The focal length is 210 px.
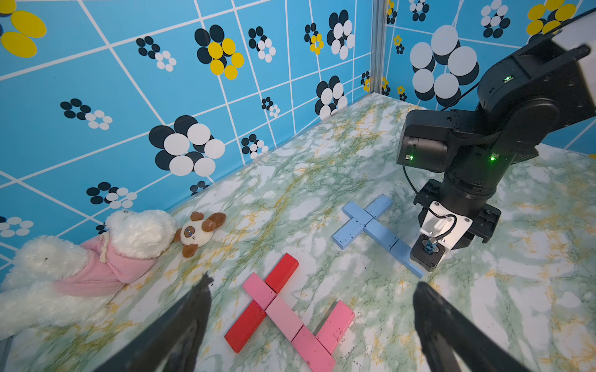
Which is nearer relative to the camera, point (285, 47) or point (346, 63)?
point (285, 47)

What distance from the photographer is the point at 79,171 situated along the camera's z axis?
0.435 meters

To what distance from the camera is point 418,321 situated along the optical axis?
0.091 m

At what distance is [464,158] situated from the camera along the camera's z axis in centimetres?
25.8

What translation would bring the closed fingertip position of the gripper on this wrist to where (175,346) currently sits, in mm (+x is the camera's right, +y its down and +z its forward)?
(-50, 10, -17)

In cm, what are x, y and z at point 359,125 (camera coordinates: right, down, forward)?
(17.7, -15.8, 70.9)

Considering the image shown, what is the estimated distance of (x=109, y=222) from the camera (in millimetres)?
381

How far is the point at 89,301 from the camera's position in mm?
345

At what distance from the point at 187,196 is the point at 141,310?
0.952ft

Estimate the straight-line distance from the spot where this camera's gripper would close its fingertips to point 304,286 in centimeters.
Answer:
30.7

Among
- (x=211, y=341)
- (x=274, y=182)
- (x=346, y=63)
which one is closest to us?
(x=211, y=341)

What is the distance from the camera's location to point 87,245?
354 millimetres

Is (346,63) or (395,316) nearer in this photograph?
(395,316)

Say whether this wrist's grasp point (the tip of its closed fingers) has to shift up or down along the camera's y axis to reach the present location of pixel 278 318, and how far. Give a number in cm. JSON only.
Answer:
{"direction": "down", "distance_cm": 16.2}

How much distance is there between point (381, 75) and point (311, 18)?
400mm

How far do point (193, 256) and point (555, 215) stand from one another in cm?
72.0

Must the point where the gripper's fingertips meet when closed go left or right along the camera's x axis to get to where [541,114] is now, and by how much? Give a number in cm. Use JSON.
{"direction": "right", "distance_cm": 20.5}

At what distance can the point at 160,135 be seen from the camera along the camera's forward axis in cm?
50.2

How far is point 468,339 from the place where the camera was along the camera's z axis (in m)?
0.064

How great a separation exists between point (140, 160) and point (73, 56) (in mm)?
209

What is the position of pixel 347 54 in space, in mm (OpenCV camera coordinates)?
(145, -413, 766)

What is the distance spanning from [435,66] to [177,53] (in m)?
0.773

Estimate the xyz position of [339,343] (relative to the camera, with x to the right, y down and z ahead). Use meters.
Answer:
(0.046, 0.234, 0.309)

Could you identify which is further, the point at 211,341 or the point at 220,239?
the point at 220,239

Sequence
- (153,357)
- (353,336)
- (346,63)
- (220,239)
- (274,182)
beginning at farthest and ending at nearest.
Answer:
1. (346,63)
2. (274,182)
3. (220,239)
4. (353,336)
5. (153,357)

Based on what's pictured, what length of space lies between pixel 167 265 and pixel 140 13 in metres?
0.467

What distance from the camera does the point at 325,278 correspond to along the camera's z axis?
14.80 inches
